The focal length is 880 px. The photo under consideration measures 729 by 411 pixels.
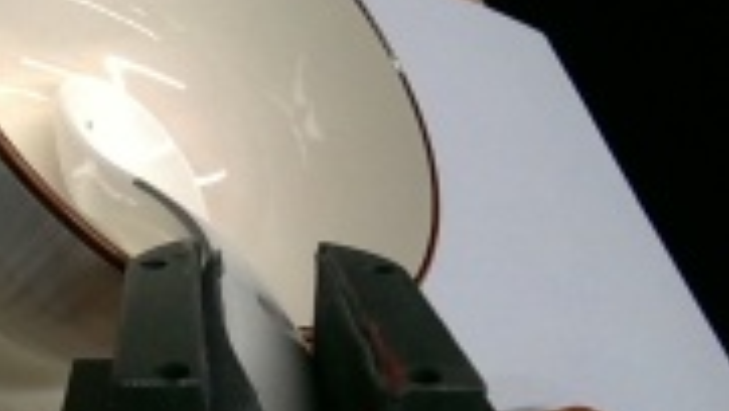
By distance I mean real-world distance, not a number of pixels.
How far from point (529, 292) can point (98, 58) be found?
227 mm

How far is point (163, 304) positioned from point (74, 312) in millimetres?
38

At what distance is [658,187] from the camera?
927mm

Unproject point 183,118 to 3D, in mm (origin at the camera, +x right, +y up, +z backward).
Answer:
(-41, 20, -194)

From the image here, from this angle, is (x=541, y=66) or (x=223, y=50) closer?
(x=223, y=50)

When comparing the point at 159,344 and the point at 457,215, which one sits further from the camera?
the point at 457,215

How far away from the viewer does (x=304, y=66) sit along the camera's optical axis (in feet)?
0.653

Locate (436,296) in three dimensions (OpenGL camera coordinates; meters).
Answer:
(0.023, -0.031, -0.309)

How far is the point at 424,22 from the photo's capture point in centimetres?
43.5

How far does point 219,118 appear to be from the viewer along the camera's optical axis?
196 mm

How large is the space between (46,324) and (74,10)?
83 mm

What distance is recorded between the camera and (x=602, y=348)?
38.9 cm

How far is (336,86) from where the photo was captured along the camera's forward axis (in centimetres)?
19.8

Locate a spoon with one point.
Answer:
[247,332]

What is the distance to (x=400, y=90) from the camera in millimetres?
197

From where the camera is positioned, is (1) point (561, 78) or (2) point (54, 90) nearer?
(2) point (54, 90)

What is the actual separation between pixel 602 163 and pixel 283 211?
357 millimetres

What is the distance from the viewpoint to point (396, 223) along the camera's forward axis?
0.588ft
